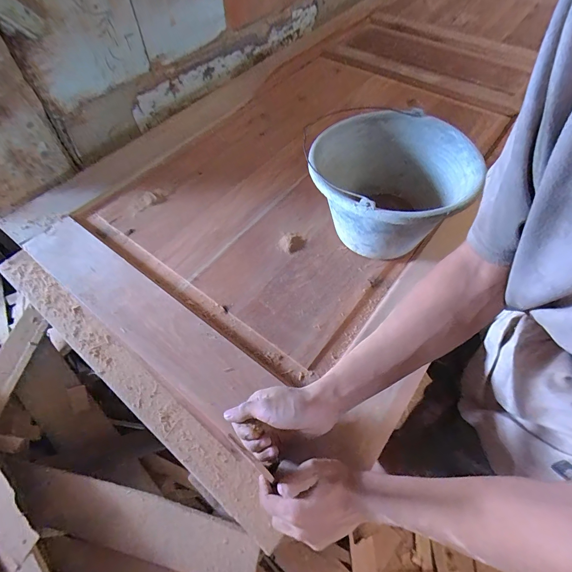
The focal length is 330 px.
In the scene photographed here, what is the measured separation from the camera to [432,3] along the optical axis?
1488mm

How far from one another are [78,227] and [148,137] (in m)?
0.305

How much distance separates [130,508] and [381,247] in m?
0.590

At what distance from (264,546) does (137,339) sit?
1.150 feet

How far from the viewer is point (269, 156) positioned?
0.787 m

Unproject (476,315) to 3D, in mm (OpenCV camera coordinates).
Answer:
(209, 33, 362)

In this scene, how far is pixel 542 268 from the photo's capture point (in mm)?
291

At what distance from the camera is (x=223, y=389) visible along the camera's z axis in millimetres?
475

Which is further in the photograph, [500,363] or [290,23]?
[290,23]

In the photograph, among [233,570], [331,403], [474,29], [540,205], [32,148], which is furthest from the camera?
[474,29]

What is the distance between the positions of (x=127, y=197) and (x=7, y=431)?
539 millimetres

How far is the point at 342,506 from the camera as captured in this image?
35.5cm

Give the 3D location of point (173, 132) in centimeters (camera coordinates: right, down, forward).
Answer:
(-29.7, -40.6, 87.0)

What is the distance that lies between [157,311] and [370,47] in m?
1.160

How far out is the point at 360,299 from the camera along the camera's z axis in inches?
22.02

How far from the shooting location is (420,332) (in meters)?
0.373

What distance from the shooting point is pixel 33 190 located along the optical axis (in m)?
0.788

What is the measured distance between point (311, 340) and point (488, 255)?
275mm

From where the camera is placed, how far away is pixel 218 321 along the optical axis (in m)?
0.545

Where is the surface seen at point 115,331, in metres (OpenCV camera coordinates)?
(-0.281, 0.076, 0.544)

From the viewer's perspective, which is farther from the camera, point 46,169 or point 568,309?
point 46,169

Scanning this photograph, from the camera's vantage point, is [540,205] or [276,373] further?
[276,373]

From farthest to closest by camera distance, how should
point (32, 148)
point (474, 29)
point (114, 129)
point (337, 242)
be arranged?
point (474, 29)
point (114, 129)
point (32, 148)
point (337, 242)
